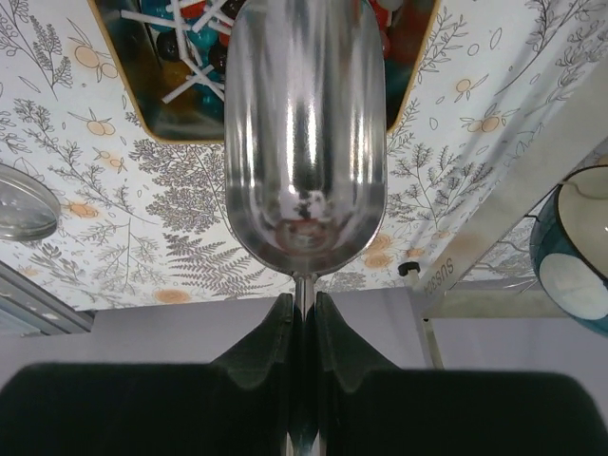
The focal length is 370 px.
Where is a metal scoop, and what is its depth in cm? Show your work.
Location: (305, 123)
Edge pixels: (226, 157), (385, 157)
Size in pixels = 385 - 226 = 159 px
Physical size ≈ 5.4 cm
Distance = focal length * physical size / size in pixels = 370 * 5.4 / 159 = 12.6 cm
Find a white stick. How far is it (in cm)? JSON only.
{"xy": [205, 18], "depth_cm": 15.5}
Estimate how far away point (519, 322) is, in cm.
48.2
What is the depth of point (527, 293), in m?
0.40
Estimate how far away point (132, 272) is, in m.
0.38
